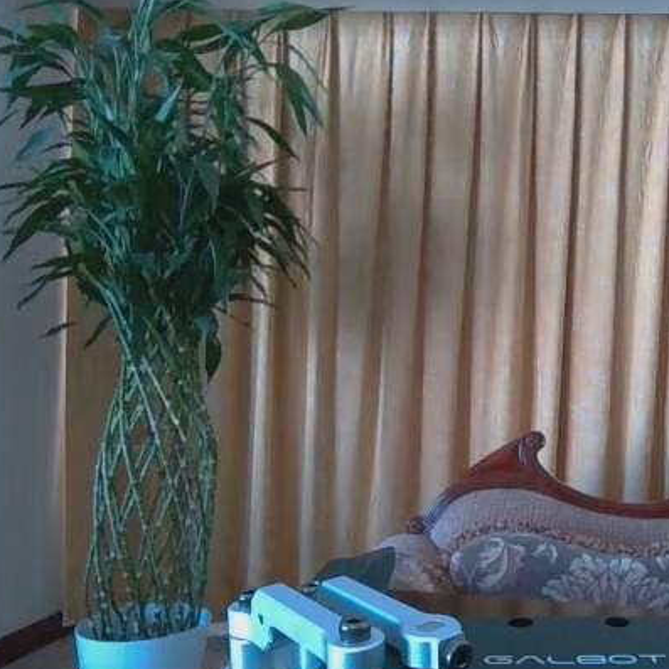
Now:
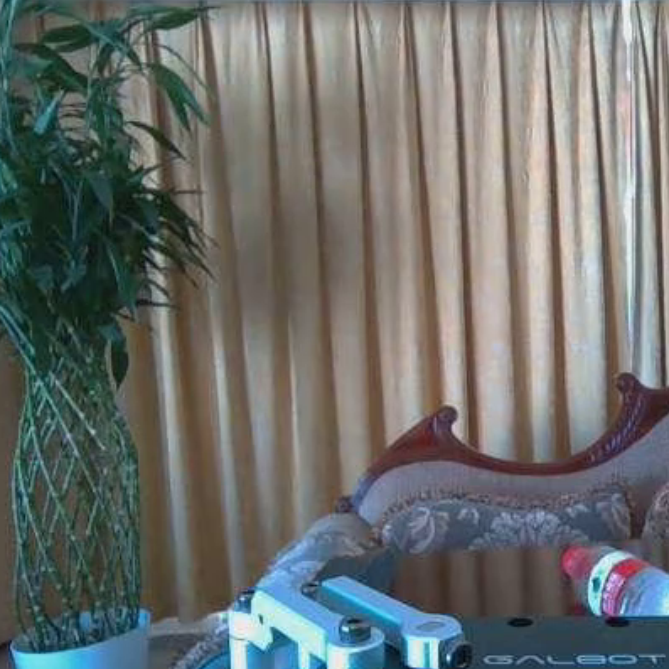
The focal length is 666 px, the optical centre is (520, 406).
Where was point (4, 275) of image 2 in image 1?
[114, 260]
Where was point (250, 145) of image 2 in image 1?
[364, 152]
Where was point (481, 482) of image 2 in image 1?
[563, 518]
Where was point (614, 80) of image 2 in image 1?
out of view
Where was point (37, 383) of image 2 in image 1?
[131, 368]
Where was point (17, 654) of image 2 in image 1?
[80, 639]
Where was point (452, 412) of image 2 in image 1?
[539, 438]
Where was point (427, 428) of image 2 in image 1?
[511, 453]
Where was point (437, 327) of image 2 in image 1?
[533, 348]
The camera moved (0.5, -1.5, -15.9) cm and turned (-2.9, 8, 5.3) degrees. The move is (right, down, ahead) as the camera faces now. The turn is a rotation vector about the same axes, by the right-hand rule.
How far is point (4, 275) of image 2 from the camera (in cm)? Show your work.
Same point in image 1: (114, 260)
Lens distortion: small
Corrected for the turn = (114, 260) rotated by (2.9, -8, -5.3) degrees = (-48, 254)
Shift in x = -48 − 4 = -52 px
Pixels from centre = -48 − 520 = -568 px
Depth = (focal length × move right − pixels from centre × move ahead) ÷ shift = (666 × 0.5 − (-568) × (-15.9)) ÷ (-52) = (333 − 9031.2) ÷ (-52) = -8698.2 ÷ (-52) = 167.3 cm
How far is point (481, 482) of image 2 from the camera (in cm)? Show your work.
Same point in image 1: (563, 518)
Lens distortion: small
Corrected for the turn = (563, 518) rotated by (2.9, -8, -5.3) degrees = (479, 483)
Shift in x = 479 − 481 = -2 px, too small to triangulate
Depth ≈ 194.0 cm
